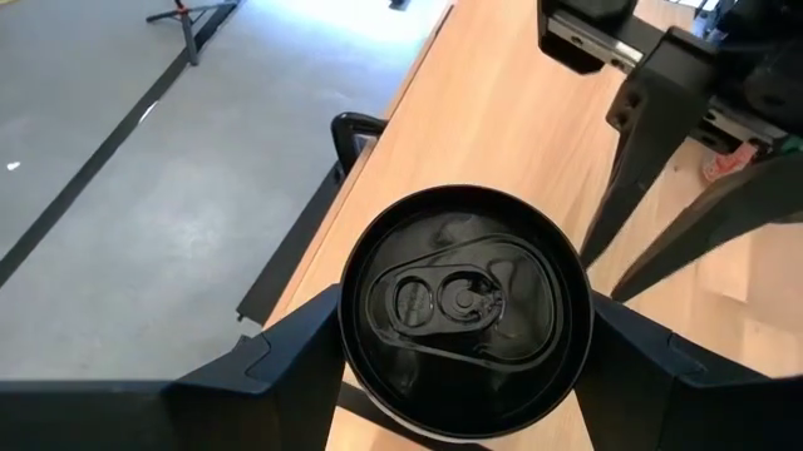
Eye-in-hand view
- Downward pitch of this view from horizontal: 64 degrees
